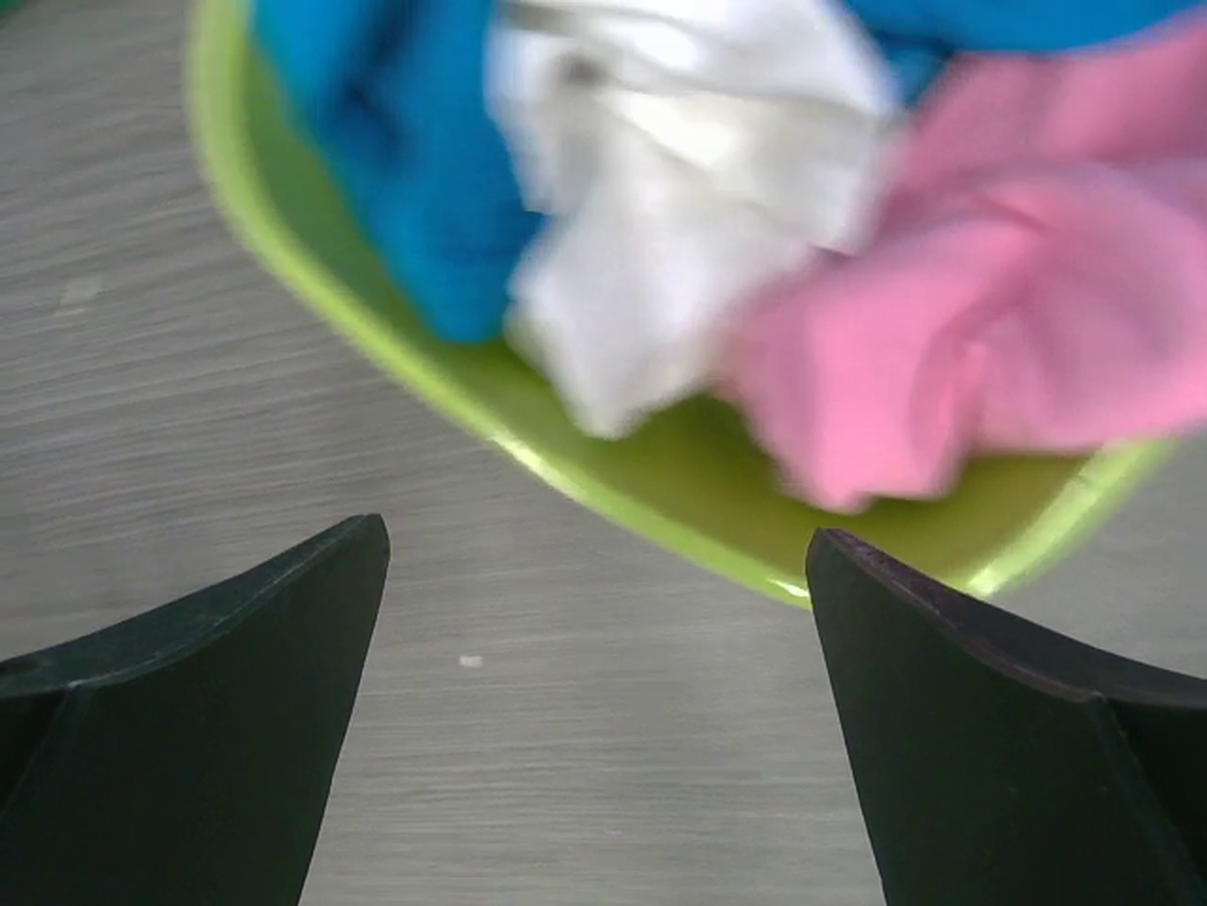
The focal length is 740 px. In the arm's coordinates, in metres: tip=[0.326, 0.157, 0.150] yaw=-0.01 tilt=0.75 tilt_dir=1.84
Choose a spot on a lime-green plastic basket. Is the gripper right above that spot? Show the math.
Lime-green plastic basket: at (689, 482)
Where the gripper would land: (661, 471)
Gap right in the image: about 0.007 m
Gap up in the image: about -0.005 m
Image right, in the arm's axes = (cos(yaw), sin(yaw)) = (cos(-0.01), sin(-0.01)) = (1.000, -0.010)
Image up, in the arm's axes = (-sin(yaw), cos(yaw)) = (0.010, 1.000)
Move = gap right * image right + gap up * image up = 0.007 * (1.000, -0.010) + (-0.005) * (0.010, 1.000) = (0.007, -0.005) m
Target = tip + move = (0.326, 0.157) + (0.007, -0.005) = (0.333, 0.152) m
Distance to move = sqrt(0.007^2 + (-0.005)^2) = 0.009 m
Lined up (within 0.02 m)? 0.009 < 0.02, so yes
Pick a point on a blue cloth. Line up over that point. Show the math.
Blue cloth: at (383, 76)
Where the gripper would land: (661, 471)
Gap right in the image: about -0.071 m
Gap up in the image: about 0.108 m
Image right, in the arm's axes = (cos(yaw), sin(yaw)) = (cos(-0.01), sin(-0.01)) = (1.000, -0.010)
Image up, in the arm's axes = (-sin(yaw), cos(yaw)) = (0.010, 1.000)
Move = gap right * image right + gap up * image up = -0.071 * (1.000, -0.010) + 0.108 * (0.010, 1.000) = (-0.070, 0.109) m
Target = tip + move = (0.326, 0.157) + (-0.070, 0.109) = (0.256, 0.266) m
Distance to move = sqrt((-0.070)^2 + 0.109^2) = 0.130 m
Lined up to begin with (within 0.02 m)? 0.130 >= 0.02, so no
